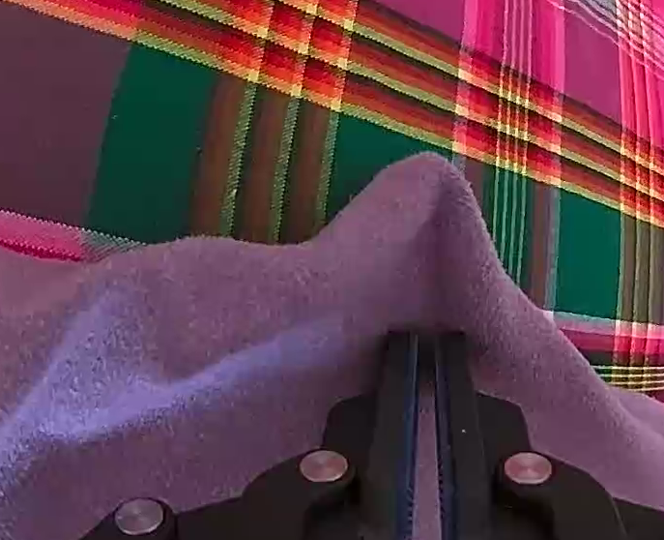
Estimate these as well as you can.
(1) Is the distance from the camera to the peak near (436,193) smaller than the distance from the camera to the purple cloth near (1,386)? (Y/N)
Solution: N.
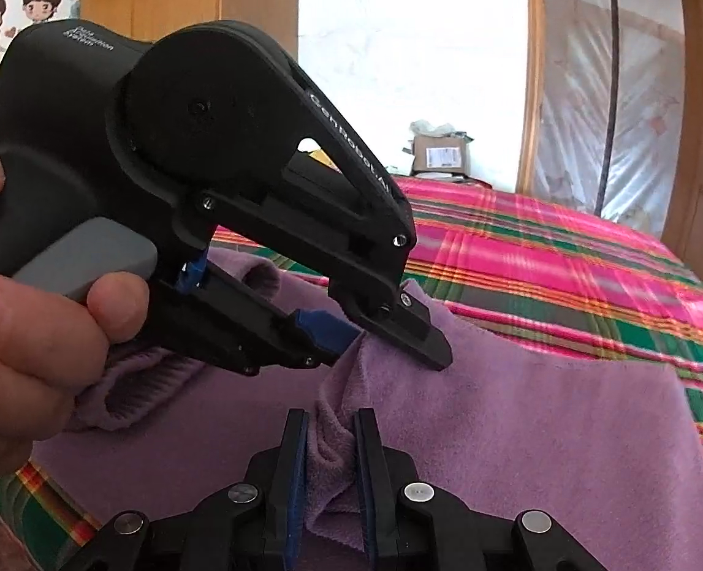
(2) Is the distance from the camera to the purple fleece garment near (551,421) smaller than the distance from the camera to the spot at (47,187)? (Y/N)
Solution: N.
